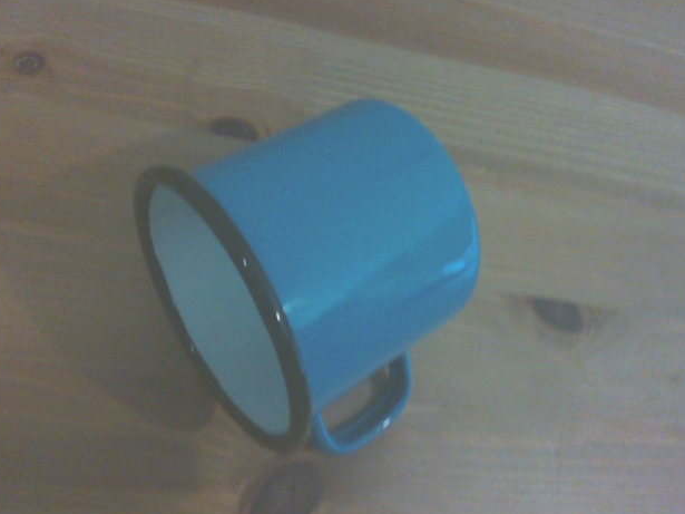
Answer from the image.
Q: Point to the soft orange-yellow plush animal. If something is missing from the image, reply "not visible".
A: not visible
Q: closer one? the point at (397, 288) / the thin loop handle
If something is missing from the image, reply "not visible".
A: the point at (397, 288)
